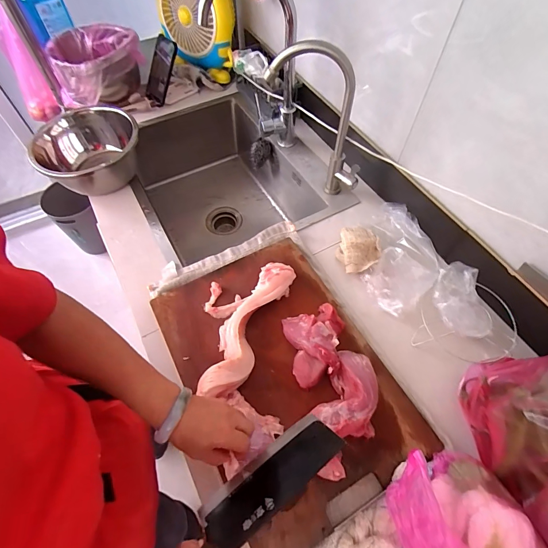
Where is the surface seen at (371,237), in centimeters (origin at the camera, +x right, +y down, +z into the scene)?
(19.8, -7.4, 67.0)

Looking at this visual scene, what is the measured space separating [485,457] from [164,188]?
1.025m

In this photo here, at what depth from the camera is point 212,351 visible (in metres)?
0.561

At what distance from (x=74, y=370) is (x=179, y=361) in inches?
8.33

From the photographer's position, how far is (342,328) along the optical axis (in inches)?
22.70

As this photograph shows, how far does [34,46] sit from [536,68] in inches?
45.92

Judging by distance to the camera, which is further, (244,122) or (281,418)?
(244,122)

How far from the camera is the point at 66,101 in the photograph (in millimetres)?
992

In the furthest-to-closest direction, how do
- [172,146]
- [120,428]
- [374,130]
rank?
[172,146] > [374,130] > [120,428]

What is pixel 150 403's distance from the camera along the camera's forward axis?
0.385 metres

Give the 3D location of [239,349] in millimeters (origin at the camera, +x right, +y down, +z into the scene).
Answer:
(-54, 120, 525)

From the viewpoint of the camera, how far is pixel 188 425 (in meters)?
0.395

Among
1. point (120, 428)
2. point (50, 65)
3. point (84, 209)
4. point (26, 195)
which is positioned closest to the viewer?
point (120, 428)

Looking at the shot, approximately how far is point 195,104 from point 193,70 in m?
0.106

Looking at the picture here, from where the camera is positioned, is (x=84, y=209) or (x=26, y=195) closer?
(x=84, y=209)

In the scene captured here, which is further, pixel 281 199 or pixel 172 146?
pixel 172 146

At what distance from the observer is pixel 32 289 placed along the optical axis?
0.312 m

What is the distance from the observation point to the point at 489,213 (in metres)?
0.563

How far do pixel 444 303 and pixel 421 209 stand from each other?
23.2 cm

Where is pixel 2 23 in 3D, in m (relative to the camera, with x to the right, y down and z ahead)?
(-0.856, -0.789, 1.042)

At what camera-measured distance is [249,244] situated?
701 millimetres

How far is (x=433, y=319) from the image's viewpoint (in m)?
0.567

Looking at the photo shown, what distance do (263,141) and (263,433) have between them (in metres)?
0.699
